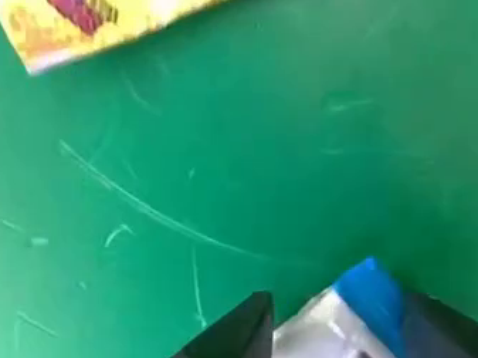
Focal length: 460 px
Q: hmm, the yellow packet at (68, 14)... left of my hand or right?
a: left
b: right
A: a
Q: in the cam frame, jaws up or down toward the yellow packet at (68, 14)
a: up
b: down
A: a
Q: Along the approach direction, how far is the yellow packet at (68, 14) past the fingertips?
A: 0.8 cm
